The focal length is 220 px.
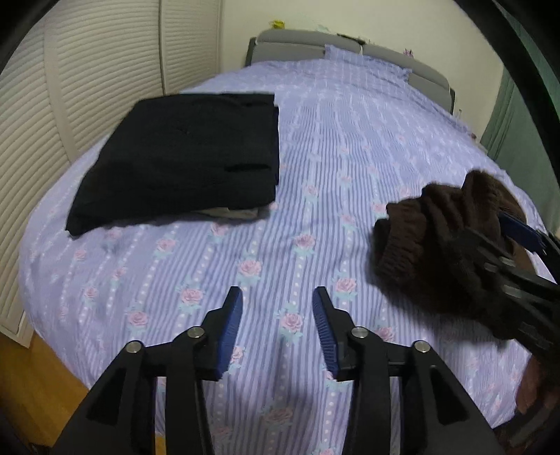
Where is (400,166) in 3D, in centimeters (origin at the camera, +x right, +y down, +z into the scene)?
(23.5, -13.7, 35.1)

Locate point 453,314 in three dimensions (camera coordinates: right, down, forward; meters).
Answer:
(0.204, 0.089, 0.177)

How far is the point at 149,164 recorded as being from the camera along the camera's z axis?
0.757ft

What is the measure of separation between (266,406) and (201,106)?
420mm

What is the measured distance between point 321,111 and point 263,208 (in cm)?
40.2

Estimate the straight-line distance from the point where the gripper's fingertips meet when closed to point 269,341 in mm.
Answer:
73

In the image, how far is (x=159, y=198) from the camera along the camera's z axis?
0.235 meters

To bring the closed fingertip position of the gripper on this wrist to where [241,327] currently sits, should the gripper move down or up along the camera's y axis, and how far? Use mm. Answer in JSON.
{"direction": "down", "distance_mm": 47}

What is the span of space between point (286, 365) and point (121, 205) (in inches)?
11.08

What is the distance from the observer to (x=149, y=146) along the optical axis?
25.2cm

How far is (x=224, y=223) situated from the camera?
25.1 cm

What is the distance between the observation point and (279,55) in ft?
4.266

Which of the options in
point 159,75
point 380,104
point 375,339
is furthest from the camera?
point 159,75

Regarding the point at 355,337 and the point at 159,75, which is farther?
the point at 159,75

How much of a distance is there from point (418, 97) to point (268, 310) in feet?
5.441

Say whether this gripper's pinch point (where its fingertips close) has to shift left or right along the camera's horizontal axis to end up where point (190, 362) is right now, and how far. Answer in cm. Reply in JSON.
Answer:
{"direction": "left", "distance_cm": 2.9}

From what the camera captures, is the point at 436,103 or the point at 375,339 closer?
the point at 375,339

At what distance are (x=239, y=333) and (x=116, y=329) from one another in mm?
138

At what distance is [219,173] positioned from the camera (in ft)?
0.761

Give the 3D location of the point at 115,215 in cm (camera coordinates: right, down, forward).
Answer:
(-23.0, -3.2, 24.3)

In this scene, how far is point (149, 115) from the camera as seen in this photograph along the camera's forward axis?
297 millimetres

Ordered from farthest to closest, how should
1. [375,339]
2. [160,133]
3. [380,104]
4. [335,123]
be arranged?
1. [380,104]
2. [335,123]
3. [160,133]
4. [375,339]

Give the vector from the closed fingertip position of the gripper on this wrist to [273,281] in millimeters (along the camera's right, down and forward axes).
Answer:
(-4, 8, 81)

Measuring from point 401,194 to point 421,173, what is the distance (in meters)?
0.119

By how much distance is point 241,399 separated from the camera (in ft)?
0.463

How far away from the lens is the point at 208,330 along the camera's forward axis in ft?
0.257

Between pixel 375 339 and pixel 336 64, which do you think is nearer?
pixel 375 339
